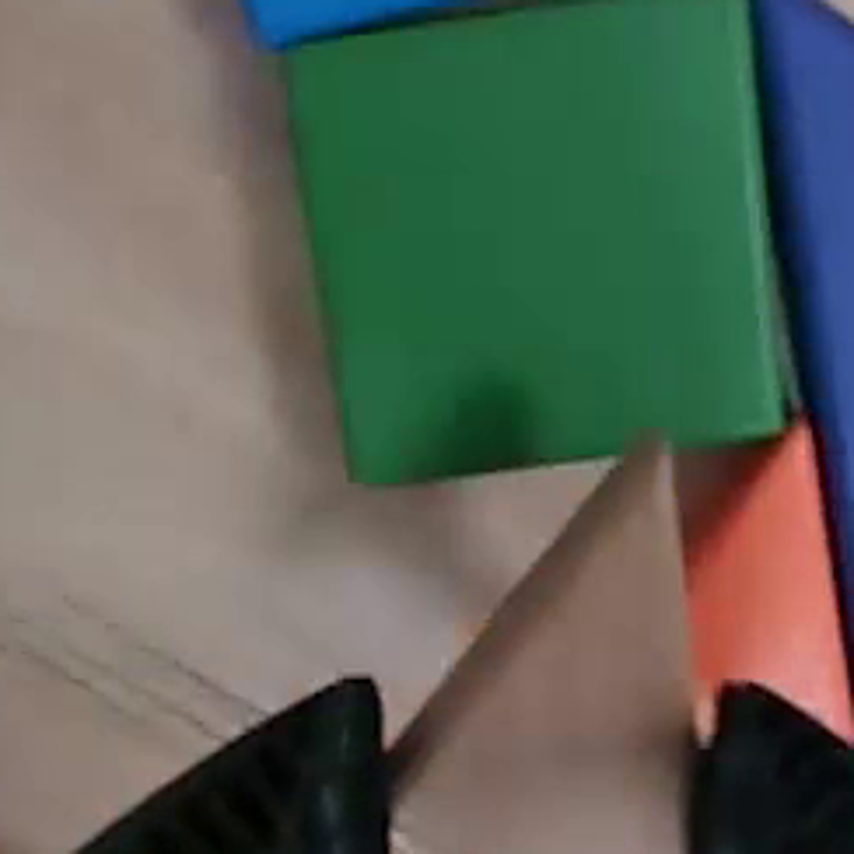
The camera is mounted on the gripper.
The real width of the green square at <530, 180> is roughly 3.3 cm.
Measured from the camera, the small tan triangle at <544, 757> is 11.1 cm away.
